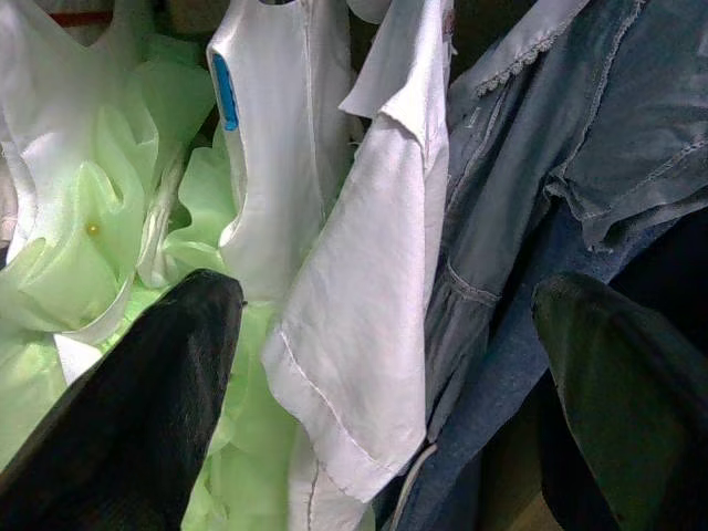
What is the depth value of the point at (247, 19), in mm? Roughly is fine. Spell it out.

two hundred fifty-six millimetres

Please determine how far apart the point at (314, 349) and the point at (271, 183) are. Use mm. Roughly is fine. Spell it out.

one hundred thirty-six millimetres

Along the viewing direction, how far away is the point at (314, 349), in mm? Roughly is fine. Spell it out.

two hundred thirty-eight millimetres

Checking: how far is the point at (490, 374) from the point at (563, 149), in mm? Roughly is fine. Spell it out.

one hundred seventy-six millimetres

